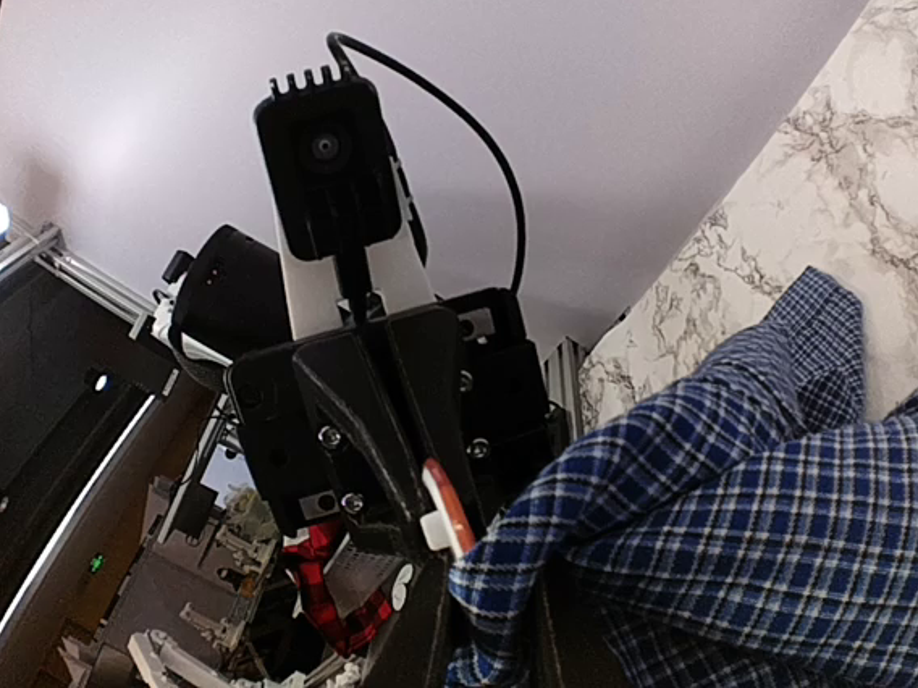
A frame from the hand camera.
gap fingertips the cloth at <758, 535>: 5.3cm
